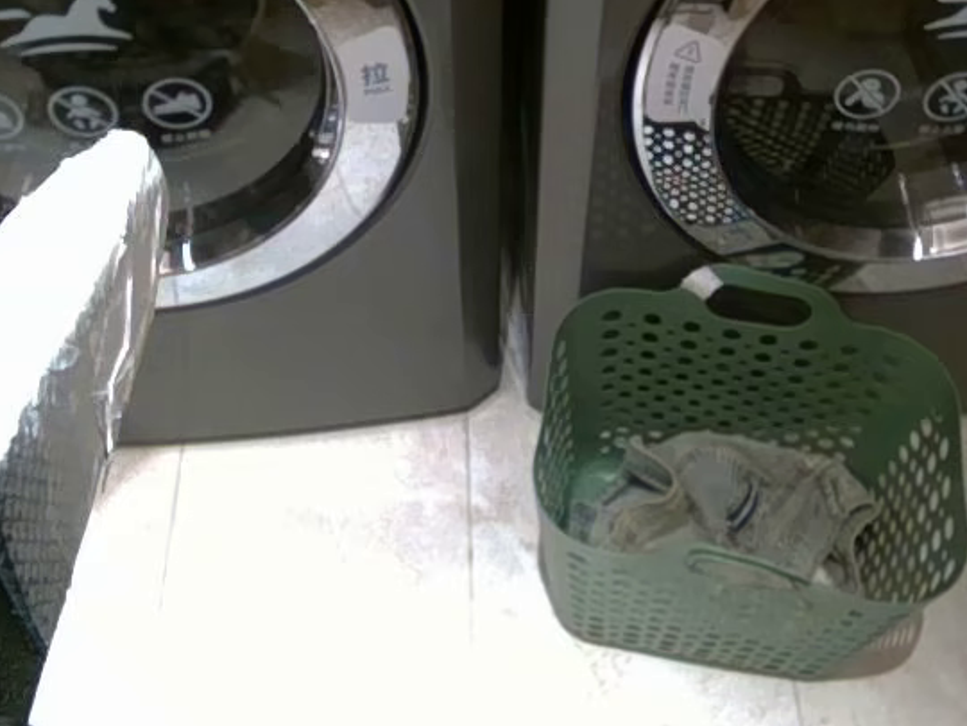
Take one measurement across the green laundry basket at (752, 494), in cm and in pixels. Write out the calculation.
Actual size ≈ 39.6 cm
Edges: (724, 665), (789, 280)
Size in pixels = √((789 - 724)² + (665 - 280)²) = 390 px
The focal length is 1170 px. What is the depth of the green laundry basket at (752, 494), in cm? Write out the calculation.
Distance = focal length · actual size / size in pixels = 1170 · 39.6 / 390 = 118.8 cm
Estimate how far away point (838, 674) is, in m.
1.207
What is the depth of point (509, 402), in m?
1.416
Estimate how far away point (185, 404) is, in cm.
129.3
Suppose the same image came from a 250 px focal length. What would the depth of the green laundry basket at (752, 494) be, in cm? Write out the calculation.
Distance = focal length · actual size / size in pixels = 250 · 39.6 / 390 = 25.4 cm
